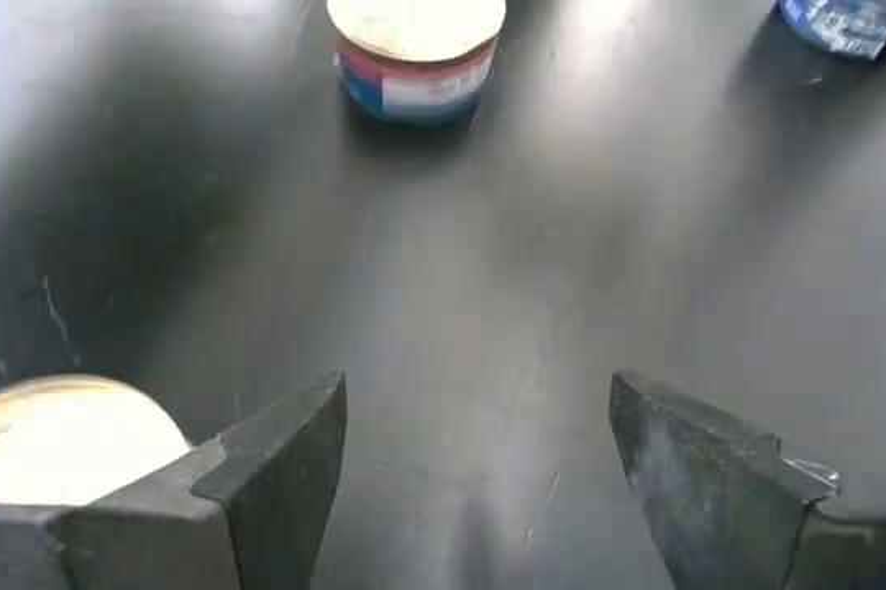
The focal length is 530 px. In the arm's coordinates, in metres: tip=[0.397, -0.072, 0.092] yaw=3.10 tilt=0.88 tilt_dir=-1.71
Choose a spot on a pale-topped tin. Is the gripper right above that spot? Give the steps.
Pale-topped tin: at (51, 435)
Where the gripper would land: (433, 485)
Error right in the image: about -0.114 m
Error up in the image: about 0.004 m
Image right, in the arm's axes = (cos(yaw), sin(yaw)) = (cos(3.10), sin(3.10)) = (-0.999, 0.042)
Image up, in the arm's axes = (-sin(yaw), cos(yaw)) = (-0.042, -0.999)
Move = error right * image right + error up * image up = -0.114 * (-0.999, 0.042) + 0.004 * (-0.042, -0.999) = (0.114, -0.009) m
Target = tip + move = (0.397, -0.072) + (0.114, -0.009) = (0.511, -0.081) m
Length of the move = sqrt(0.114^2 + (-0.009)^2) = 0.114 m
Lined up (within 0.02 m)? 0.114 >= 0.02, so no
